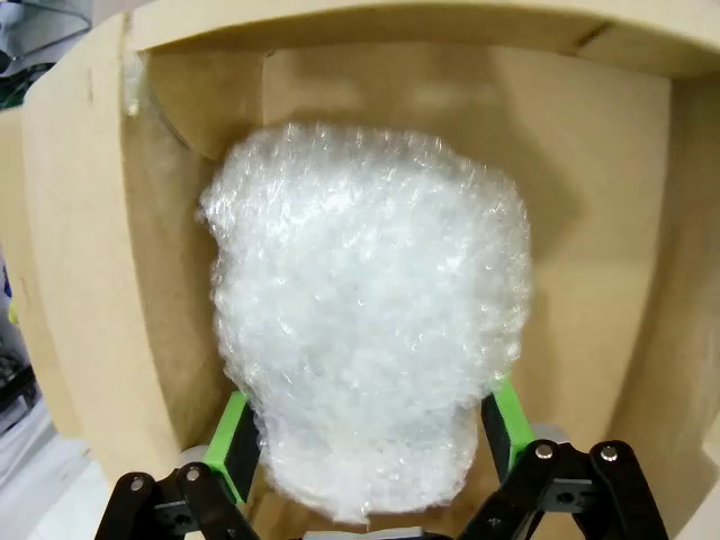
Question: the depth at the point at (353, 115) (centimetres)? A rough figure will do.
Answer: 15 cm

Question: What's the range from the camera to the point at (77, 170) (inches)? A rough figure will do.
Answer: 4 in

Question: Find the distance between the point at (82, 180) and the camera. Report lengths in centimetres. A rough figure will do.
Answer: 9 cm

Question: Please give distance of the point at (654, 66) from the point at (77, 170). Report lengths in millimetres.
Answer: 189 mm

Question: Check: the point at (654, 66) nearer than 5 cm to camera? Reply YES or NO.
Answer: NO

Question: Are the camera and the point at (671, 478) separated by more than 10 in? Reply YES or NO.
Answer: NO

